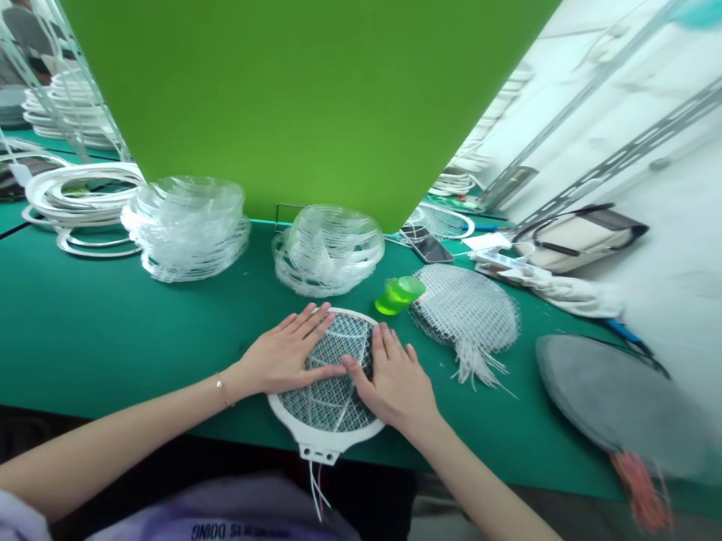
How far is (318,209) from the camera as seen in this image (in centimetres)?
48.2

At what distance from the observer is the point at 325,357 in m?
0.34

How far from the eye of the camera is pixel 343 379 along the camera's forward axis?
32.5 cm

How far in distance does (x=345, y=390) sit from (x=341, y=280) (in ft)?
0.70

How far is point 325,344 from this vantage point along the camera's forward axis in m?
0.36

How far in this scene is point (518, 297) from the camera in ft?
2.00

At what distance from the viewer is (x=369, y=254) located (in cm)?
44.1

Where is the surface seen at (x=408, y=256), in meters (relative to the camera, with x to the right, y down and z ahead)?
(0.107, -0.044, 0.612)

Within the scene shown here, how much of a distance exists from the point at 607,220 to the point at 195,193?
86.0 centimetres

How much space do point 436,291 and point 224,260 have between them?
0.41 metres

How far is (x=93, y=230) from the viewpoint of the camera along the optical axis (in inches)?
14.95

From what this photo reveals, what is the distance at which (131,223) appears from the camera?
27.6 cm

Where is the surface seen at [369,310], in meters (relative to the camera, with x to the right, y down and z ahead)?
(0.012, 0.098, 0.453)

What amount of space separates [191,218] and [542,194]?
1.01 m

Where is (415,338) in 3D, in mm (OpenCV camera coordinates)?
(89, 155, 441)

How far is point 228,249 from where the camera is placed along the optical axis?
15.90 inches
